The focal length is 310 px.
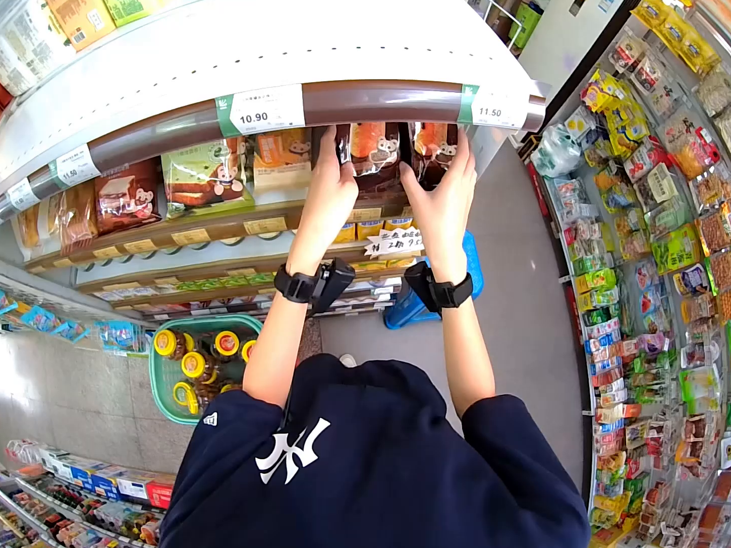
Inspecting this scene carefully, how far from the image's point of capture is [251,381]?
14.44 inches

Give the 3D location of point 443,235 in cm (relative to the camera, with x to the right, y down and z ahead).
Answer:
(9.1, -4.6, 35.4)

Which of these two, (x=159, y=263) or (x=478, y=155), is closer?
(x=478, y=155)

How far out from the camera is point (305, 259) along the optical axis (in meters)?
0.330

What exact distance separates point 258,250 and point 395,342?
113.6cm

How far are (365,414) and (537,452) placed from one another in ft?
0.691

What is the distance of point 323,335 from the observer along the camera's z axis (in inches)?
59.24

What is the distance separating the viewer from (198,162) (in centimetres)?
33.9

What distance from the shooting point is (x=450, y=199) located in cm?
35.1

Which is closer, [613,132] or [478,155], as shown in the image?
[478,155]

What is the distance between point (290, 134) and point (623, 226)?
5.603ft

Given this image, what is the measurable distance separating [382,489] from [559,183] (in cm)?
203.7

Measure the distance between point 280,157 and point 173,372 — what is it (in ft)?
2.725

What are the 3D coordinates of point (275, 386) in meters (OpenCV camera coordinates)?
(-0.118, 0.146, 0.375)

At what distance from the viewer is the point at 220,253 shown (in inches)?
22.01

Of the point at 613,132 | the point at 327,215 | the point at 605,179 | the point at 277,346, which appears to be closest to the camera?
the point at 327,215

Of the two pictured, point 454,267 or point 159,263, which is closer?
point 454,267

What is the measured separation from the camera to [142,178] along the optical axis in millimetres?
347

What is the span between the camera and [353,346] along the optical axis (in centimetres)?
148.2

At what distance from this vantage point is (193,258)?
1.802 feet

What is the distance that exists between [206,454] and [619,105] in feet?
6.467

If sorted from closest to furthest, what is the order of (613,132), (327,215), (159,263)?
(327,215) < (159,263) < (613,132)

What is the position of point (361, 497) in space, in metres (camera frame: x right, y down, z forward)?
(-0.004, 0.179, 0.203)
